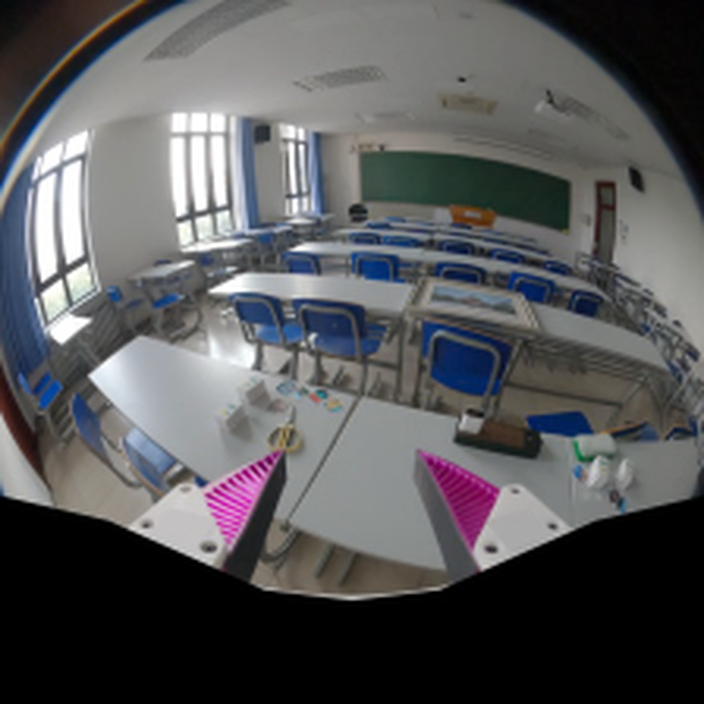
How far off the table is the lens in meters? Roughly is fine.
0.52

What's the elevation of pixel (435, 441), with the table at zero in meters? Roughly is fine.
0.00

